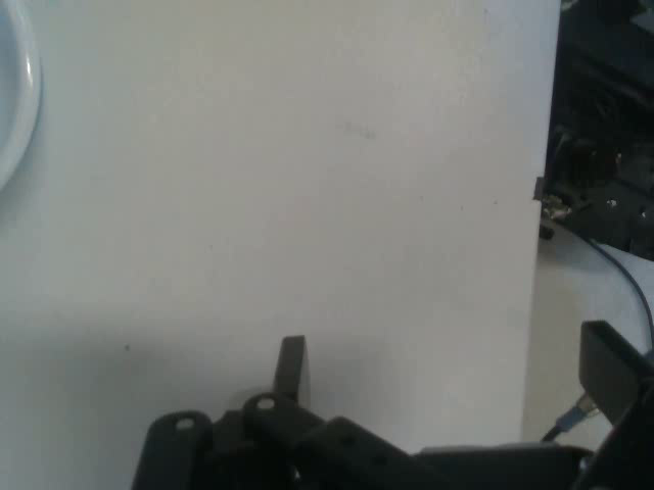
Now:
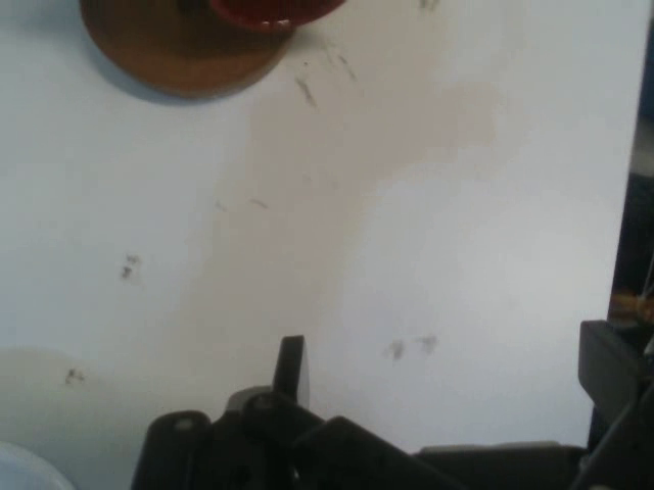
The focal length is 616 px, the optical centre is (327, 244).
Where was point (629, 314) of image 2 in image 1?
out of view
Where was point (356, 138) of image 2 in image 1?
out of view
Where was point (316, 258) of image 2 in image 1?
out of view
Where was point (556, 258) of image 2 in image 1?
out of view
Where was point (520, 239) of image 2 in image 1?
out of view
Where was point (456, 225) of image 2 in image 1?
out of view
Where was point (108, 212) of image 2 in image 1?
out of view
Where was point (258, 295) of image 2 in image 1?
out of view
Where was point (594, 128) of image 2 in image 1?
out of view
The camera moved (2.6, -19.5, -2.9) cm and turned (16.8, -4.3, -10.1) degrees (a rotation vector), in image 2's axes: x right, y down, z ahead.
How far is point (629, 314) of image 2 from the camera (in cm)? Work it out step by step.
In image 1: out of view, so can't triangulate
Depth: about 71.6 cm
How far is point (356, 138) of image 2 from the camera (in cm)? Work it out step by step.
In image 1: out of view, so can't triangulate
Depth: about 42.0 cm
